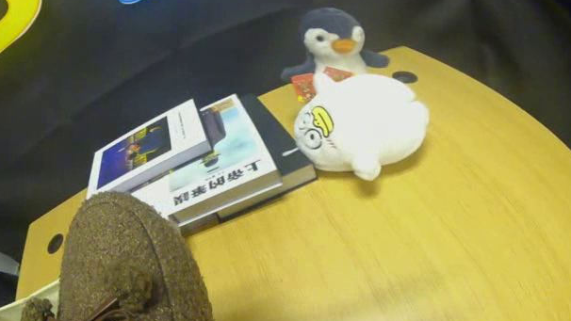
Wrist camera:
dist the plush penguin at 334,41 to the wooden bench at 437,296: 16.2 inches.
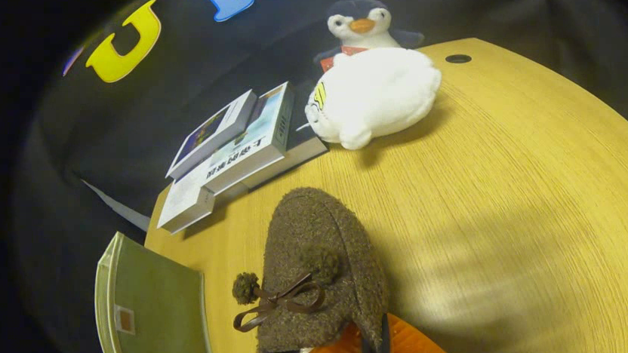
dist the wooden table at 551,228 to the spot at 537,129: 6.2 inches.
